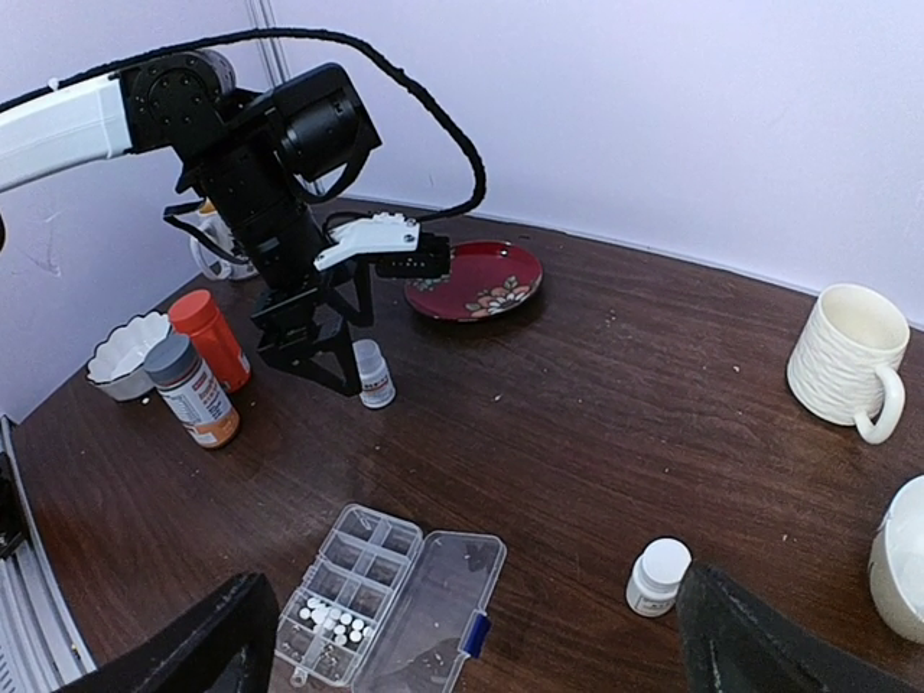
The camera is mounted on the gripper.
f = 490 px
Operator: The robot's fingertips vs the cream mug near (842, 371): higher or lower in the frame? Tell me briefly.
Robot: In the frame, the robot's fingertips appear lower than the cream mug near (842, 371).
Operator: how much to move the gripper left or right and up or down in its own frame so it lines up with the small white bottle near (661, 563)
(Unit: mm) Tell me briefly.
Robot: It's 105 millimeters to the right and 120 millimeters down.
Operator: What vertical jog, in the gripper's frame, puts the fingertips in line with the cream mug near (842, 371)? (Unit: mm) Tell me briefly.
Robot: It's 58 millimeters down in the gripper's frame.
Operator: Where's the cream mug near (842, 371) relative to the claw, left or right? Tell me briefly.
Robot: I'd say right.
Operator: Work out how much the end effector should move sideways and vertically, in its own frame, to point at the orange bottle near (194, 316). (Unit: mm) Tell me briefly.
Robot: Move 268 millimeters to the left and 59 millimeters down.
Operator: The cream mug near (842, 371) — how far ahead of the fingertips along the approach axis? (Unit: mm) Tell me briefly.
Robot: About 214 millimeters, forward only.
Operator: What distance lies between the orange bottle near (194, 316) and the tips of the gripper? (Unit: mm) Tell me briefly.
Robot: 433 millimeters in a straight line.
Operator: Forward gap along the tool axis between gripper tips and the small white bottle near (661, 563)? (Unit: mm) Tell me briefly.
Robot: 107 millimeters ahead.
